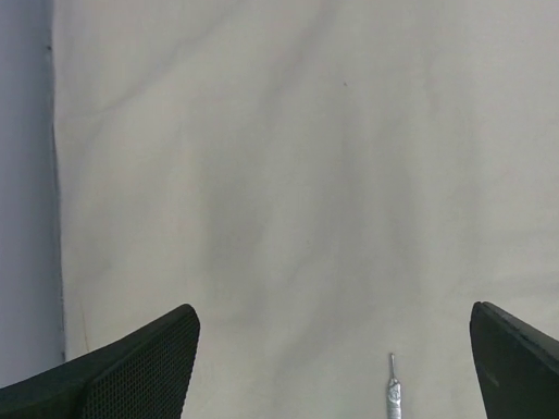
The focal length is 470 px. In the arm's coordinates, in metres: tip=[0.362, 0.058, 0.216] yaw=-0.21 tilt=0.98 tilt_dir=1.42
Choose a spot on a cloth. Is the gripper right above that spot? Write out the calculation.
Cloth: at (356, 161)
Where the gripper would land: (355, 310)
Gap right in the image ~ 0.000 m
Gap up in the image ~ 0.108 m
Image right, in the arm's axes = (cos(yaw), sin(yaw)) = (cos(-0.21), sin(-0.21)) = (0.978, -0.208)
Image up, in the arm's axes = (-sin(yaw), cos(yaw)) = (0.208, 0.978)
Move = gap right * image right + gap up * image up = 0.000 * (0.978, -0.208) + 0.108 * (0.208, 0.978) = (0.022, 0.106) m
New position = tip + move = (0.362, 0.058) + (0.022, 0.106) = (0.384, 0.164) m
Length of the move = sqrt(0.022**2 + 0.106**2) = 0.108 m
Lined up (within 0.02 m)? 0.108 >= 0.02, so no
